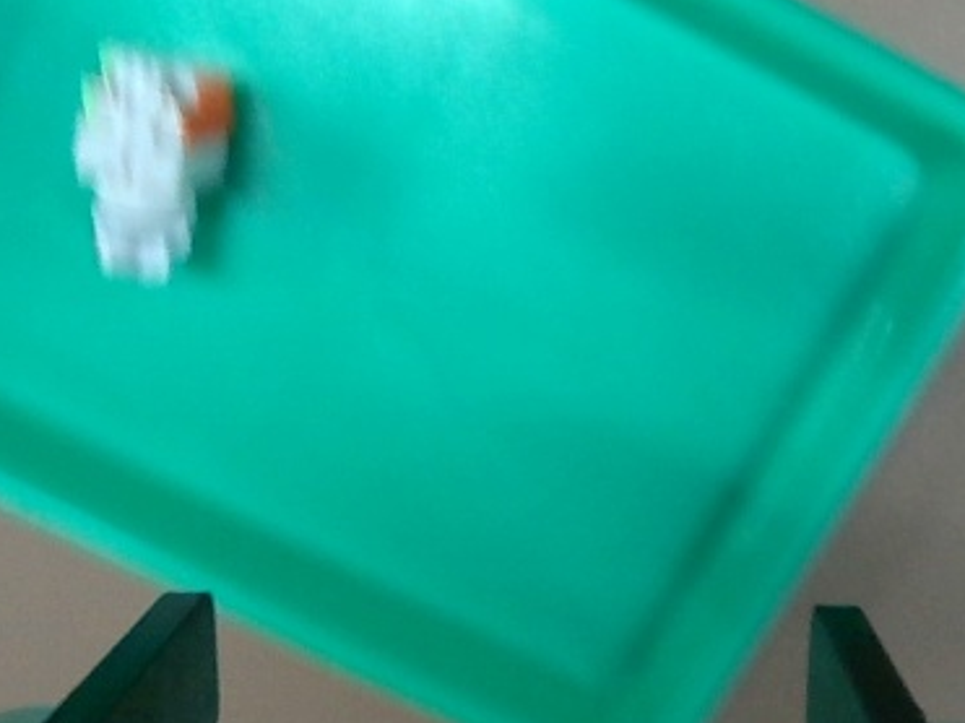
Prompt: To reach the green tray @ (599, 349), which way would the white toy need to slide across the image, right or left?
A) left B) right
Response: B) right

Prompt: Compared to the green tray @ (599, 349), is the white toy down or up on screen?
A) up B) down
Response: A) up

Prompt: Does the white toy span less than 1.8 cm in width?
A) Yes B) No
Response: B) No

